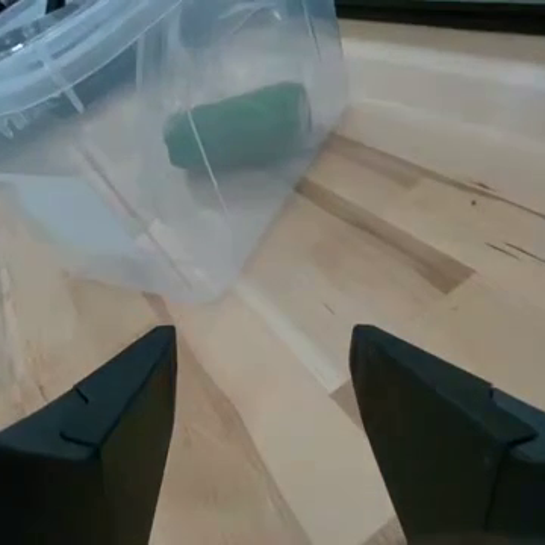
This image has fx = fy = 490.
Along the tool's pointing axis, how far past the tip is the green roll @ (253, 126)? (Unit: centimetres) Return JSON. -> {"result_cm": 18.3}
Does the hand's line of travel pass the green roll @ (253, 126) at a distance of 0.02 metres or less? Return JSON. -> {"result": false}
